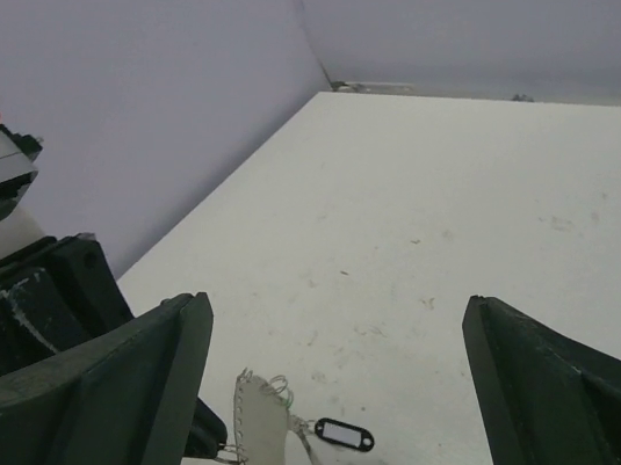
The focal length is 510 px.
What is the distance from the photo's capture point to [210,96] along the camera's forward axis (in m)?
0.891

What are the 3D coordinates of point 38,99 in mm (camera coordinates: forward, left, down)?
(729, 377, -186)

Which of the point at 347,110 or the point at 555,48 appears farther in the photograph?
the point at 347,110

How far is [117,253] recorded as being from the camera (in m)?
0.850

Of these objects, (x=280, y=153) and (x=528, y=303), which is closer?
(x=528, y=303)

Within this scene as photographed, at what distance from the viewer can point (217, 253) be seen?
0.761 m

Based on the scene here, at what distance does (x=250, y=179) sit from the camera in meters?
0.882

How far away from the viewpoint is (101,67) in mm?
769

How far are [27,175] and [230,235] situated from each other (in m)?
0.555

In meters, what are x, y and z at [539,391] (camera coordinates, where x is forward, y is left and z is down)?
(0.094, -0.044, 0.031)

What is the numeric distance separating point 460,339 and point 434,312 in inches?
1.75

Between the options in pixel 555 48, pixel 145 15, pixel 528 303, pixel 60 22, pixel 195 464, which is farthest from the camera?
pixel 145 15

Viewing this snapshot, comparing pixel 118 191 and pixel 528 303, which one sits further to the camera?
pixel 118 191

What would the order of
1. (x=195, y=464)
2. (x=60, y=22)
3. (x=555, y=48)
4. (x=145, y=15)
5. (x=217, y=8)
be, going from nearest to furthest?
(x=195, y=464)
(x=555, y=48)
(x=60, y=22)
(x=145, y=15)
(x=217, y=8)

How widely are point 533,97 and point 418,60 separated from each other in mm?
210

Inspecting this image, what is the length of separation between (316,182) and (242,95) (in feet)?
0.863

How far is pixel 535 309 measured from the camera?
0.450 m

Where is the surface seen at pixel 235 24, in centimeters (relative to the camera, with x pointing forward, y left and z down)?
(88.8, 12.9, -35.9)

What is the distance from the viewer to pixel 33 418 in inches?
2.73

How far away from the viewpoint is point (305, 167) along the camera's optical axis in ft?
2.704

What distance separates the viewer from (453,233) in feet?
1.864

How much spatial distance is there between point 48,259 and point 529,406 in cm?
22.7

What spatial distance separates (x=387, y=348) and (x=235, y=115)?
58.4cm
